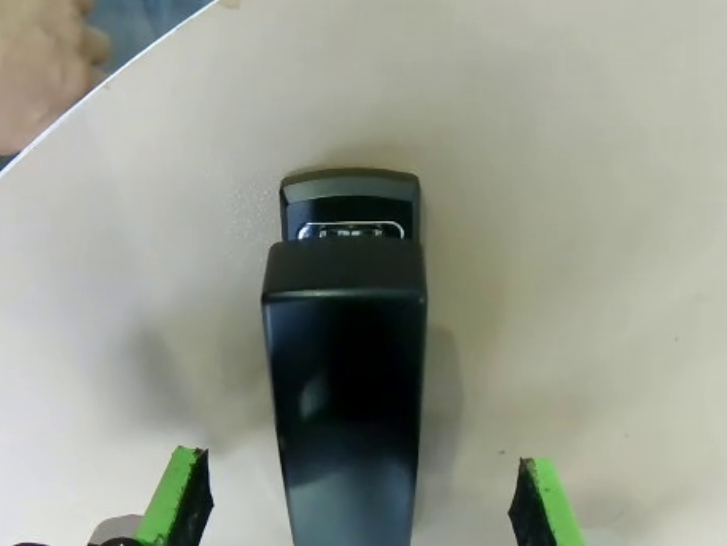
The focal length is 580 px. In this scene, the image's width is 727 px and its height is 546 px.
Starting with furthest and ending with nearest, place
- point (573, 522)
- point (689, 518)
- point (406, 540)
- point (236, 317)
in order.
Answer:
point (689, 518)
point (236, 317)
point (406, 540)
point (573, 522)

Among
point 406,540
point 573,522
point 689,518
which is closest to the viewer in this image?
point 573,522

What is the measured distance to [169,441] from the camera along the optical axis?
16.5cm

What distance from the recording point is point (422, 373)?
10.6 centimetres

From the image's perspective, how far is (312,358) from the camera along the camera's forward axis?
0.331 feet

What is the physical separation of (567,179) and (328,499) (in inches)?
3.74

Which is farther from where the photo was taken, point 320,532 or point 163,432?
point 163,432

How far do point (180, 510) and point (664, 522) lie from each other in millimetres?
171

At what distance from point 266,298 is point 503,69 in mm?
79

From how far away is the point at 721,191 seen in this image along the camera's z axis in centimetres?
13.8

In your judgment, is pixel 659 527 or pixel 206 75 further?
pixel 659 527

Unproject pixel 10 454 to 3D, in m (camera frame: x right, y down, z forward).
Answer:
(-0.124, 0.064, 0.169)

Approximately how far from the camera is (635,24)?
0.406 feet

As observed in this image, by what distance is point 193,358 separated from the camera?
0.508ft

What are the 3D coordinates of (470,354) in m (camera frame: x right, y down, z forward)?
(0.029, 0.022, 0.153)

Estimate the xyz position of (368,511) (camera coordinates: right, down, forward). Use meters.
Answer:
(0.001, 0.052, 0.119)

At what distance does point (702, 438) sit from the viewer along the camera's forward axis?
16.6cm

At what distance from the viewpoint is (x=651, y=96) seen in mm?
130

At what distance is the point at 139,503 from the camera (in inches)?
6.89

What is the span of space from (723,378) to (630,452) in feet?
0.127

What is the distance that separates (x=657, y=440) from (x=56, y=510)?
0.211m

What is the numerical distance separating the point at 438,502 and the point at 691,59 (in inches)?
5.86

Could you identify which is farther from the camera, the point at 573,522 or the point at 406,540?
the point at 406,540
